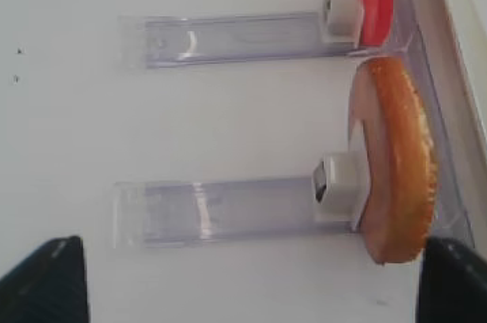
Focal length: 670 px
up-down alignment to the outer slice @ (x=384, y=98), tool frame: 28 mm down
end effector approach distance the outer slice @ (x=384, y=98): 163 mm
